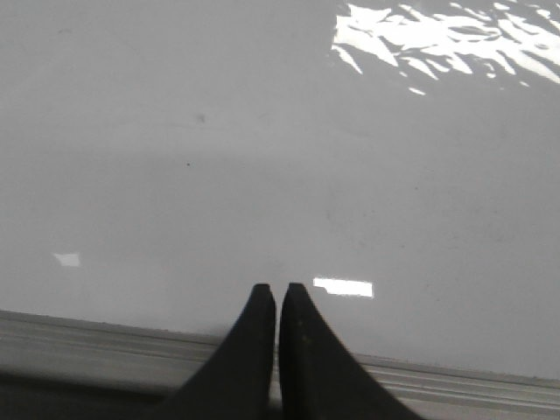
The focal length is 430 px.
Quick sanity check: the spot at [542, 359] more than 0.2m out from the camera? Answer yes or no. no
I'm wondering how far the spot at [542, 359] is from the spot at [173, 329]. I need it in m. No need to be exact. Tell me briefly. The distance of the spot at [173, 329] from the spot at [542, 359] is about 0.12m.
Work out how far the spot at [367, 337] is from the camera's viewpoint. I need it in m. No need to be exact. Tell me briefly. The spot at [367, 337] is at a depth of 0.14m.
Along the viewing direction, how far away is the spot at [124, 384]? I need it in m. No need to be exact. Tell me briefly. The z-distance from the camera to the spot at [124, 384] is 0.13m.
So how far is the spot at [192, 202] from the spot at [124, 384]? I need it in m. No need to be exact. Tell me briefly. Taking depth into account, the spot at [192, 202] and the spot at [124, 384] are 0.06m apart.
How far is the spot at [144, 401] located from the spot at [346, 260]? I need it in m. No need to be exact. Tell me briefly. The 3D distance between the spot at [144, 401] and the spot at [346, 260] comes to 0.08m.
